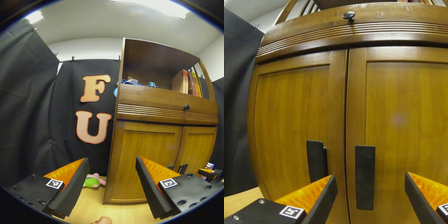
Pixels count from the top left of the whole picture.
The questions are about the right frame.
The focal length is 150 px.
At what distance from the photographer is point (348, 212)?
257mm

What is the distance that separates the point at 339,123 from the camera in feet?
0.87

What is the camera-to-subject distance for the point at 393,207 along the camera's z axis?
21.6 cm

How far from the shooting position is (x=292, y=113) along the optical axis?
12.02 inches

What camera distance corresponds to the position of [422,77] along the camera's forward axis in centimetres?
20.8

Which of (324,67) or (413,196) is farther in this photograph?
(324,67)

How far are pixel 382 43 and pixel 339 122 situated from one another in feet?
0.62

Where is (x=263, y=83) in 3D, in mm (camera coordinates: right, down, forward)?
(-201, -84, 347)

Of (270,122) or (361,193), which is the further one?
(270,122)

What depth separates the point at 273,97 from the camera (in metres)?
0.33

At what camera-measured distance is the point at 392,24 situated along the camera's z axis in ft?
0.72

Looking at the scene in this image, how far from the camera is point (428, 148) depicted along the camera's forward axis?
0.660 ft

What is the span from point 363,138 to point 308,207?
18.1cm

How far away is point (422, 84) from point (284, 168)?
368 mm

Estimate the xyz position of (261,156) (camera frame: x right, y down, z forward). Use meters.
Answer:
(-0.216, 0.140, 0.345)

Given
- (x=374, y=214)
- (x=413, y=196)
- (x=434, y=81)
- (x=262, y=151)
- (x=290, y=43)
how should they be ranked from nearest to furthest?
(x=413, y=196), (x=434, y=81), (x=374, y=214), (x=290, y=43), (x=262, y=151)

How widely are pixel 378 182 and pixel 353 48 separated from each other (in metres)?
0.30
